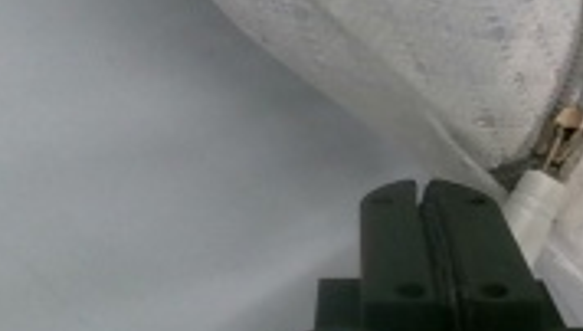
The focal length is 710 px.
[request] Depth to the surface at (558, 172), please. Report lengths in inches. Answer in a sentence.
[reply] The surface at (558, 172) lies at roughly 4.1in from the camera.
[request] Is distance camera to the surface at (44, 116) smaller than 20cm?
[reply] Yes.
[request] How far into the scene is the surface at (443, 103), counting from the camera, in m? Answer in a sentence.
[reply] Seen from the camera, the surface at (443, 103) lies at a depth of 0.099m.
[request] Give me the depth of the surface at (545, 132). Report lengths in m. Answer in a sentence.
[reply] From the viewpoint of this photo, the surface at (545, 132) is 0.105m away.
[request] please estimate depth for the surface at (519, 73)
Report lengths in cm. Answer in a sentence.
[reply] The distance from the camera to the surface at (519, 73) is 9.7cm.
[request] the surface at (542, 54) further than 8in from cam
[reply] No.
